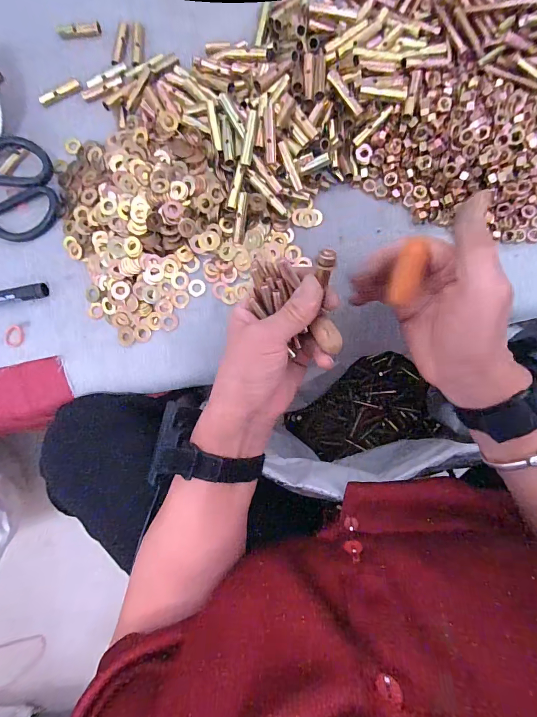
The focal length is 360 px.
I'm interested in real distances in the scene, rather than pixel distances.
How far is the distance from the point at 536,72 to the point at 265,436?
0.383 m

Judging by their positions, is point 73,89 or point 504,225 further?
point 73,89

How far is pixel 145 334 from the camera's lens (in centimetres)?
34.5

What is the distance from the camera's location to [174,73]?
0.346 metres

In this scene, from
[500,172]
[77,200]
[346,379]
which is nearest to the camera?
[500,172]

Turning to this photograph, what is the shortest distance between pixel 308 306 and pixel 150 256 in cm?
16.6

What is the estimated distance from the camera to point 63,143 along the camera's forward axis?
0.361 metres

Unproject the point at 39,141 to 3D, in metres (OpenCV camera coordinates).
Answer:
(-0.227, -0.214, 0.360)

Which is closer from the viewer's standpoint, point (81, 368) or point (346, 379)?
point (81, 368)

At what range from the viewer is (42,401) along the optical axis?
34.9 centimetres

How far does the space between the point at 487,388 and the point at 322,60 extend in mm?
306

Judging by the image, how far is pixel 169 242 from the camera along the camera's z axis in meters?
0.336

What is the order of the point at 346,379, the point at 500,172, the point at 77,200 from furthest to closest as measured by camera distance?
the point at 346,379, the point at 77,200, the point at 500,172

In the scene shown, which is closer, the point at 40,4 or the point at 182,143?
the point at 182,143

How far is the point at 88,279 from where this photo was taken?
355 mm

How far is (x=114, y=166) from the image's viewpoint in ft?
1.057

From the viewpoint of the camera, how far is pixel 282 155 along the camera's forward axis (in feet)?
1.048

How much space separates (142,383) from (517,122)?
39.7 cm

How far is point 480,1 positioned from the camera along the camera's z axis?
0.312 m

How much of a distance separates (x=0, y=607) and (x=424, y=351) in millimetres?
1037

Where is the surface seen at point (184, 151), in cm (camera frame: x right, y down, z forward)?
(-7.6, -18.5, 32.7)

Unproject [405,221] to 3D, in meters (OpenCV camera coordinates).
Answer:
(0.127, -0.127, 0.339)

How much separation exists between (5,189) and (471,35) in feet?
1.476
